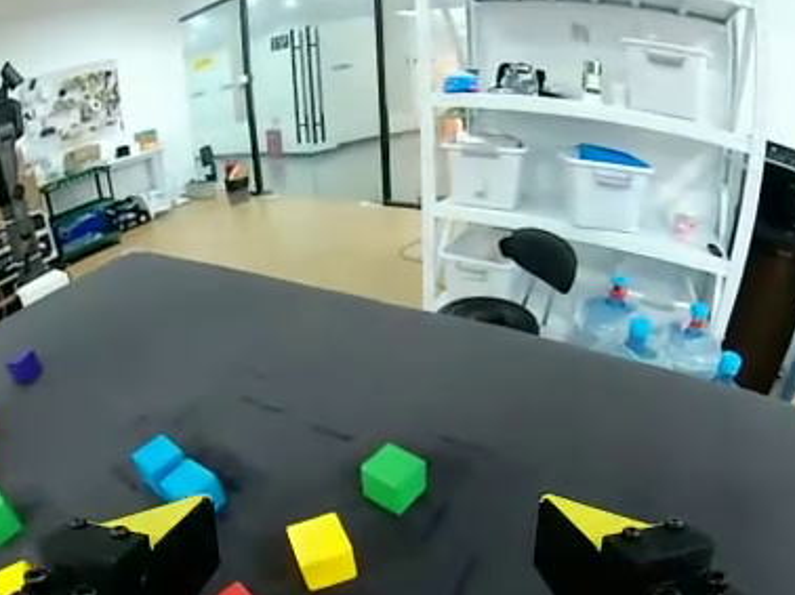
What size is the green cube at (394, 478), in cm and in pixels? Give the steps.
Physical span ≈ 3.9 cm
Edge pixels: (372, 456), (415, 499)
Apparent span = √((415 - 372)² + (499 - 456)²) = 61 px
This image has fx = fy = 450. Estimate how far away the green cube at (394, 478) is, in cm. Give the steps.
Depth = focal length × physical span / apparent span = 450 × 3.9 / 61 = 28.8 cm
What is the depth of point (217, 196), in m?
4.152
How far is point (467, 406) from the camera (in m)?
0.365
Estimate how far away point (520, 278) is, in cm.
155.7
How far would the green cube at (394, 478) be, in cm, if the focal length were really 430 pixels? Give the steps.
Depth = focal length × physical span / apparent span = 430 × 3.9 / 61 = 27.5 cm
